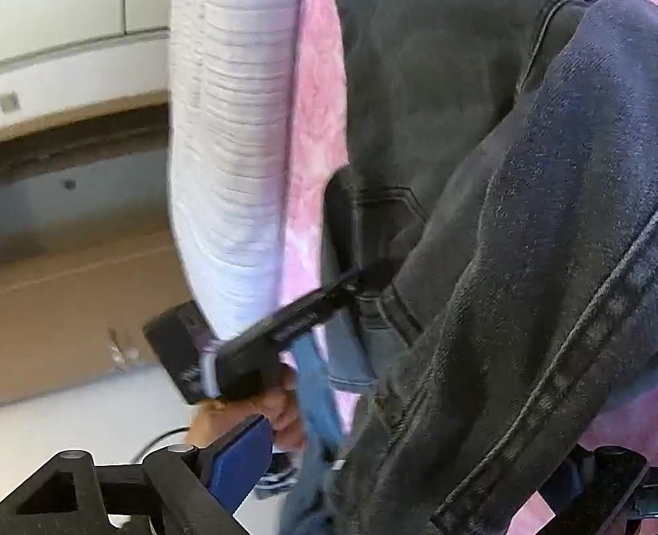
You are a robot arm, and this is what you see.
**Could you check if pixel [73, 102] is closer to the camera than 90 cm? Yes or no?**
no

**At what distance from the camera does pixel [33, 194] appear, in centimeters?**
205.0 cm, roughly.

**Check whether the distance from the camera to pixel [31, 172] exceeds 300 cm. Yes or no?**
no

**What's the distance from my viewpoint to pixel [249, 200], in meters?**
Its depth is about 0.684 m.

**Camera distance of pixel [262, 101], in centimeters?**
Roughly 58.1 cm.

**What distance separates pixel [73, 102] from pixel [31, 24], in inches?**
Somewhere around 13.5 in.

